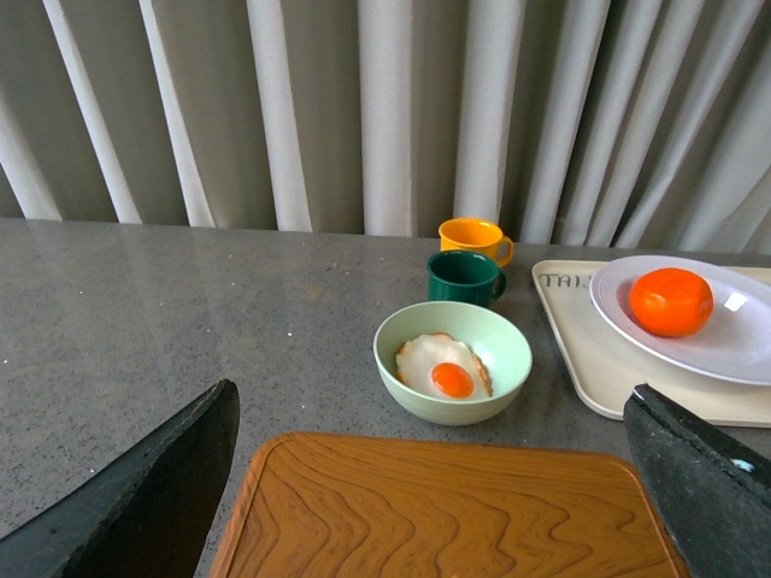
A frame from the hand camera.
The wooden cutting board near <330, 505> lies ahead of the gripper tips, along the gripper axis, by 12.9 centimetres.
To aim the arm at the wooden cutting board near <330, 505>, jog it 4.5 centimetres left and 21.1 centimetres down.
